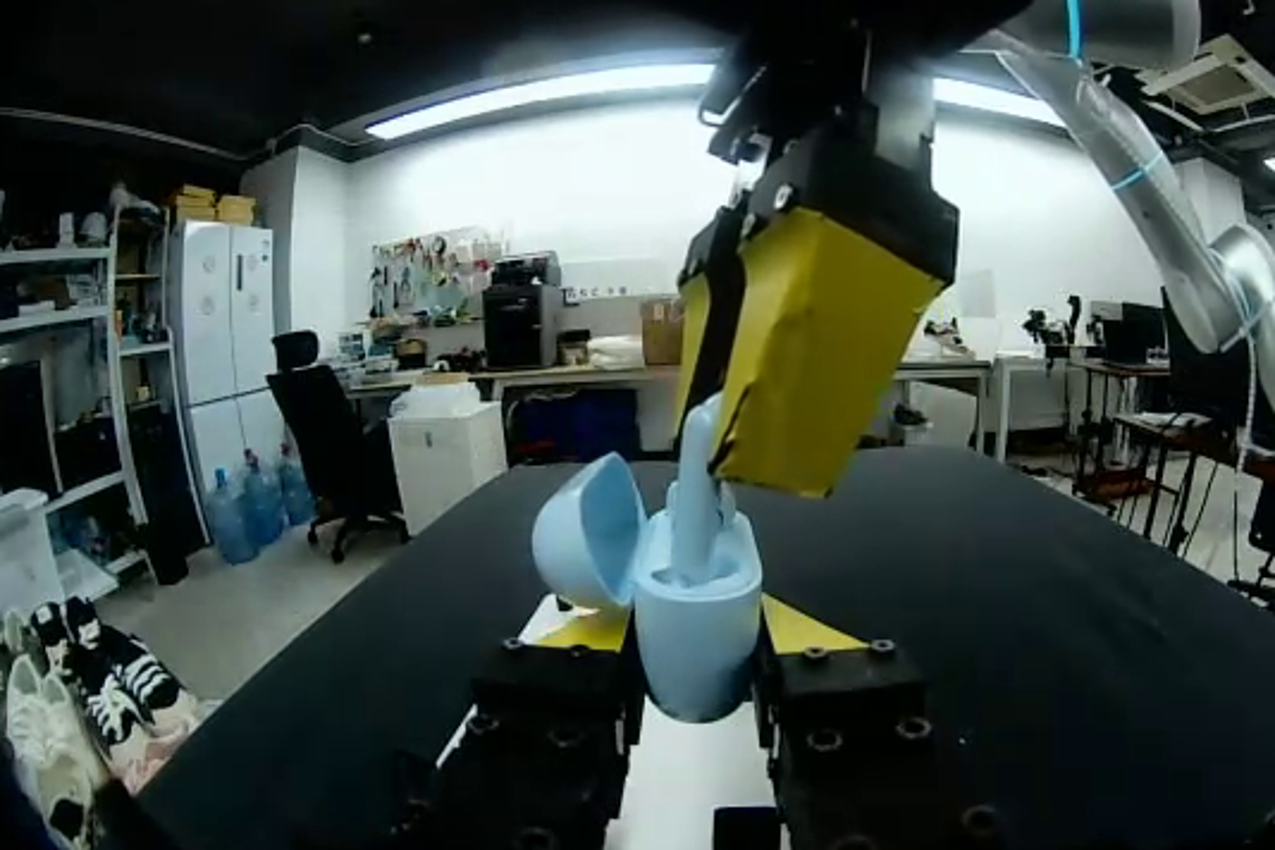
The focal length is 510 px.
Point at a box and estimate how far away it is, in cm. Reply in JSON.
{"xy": [662, 316], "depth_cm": 246.5}
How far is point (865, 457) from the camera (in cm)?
67.6
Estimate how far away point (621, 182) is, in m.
2.936
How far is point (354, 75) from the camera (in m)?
2.307
